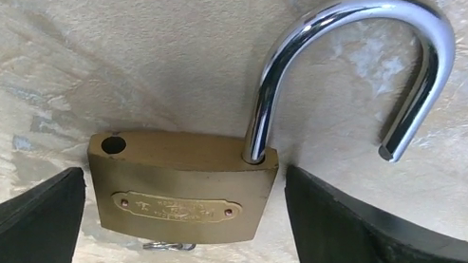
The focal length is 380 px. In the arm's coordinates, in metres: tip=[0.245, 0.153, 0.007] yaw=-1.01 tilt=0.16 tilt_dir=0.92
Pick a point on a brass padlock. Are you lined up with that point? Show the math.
Brass padlock: at (180, 199)
Going straight down, the gripper lands at: (184, 175)
Error right in the picture ≈ -0.001 m
Error up in the picture ≈ 0.003 m
Picture right, in the arm's axes = (cos(yaw), sin(yaw)) = (cos(-1.01), sin(-1.01)) = (0.532, -0.847)
Picture up, in the arm's axes = (-sin(yaw), cos(yaw)) = (0.847, 0.532)
Move = error right · picture right + error up · picture up = -0.001 · (0.532, -0.847) + 0.003 · (0.847, 0.532) = (0.002, 0.002) m
New position = tip + move = (0.245, 0.153) + (0.002, 0.002) = (0.247, 0.155) m
Length of the move = √(0.002² + 0.002²) = 0.003 m
Lined up (within 0.02 m)? 0.003 < 0.02, so yes
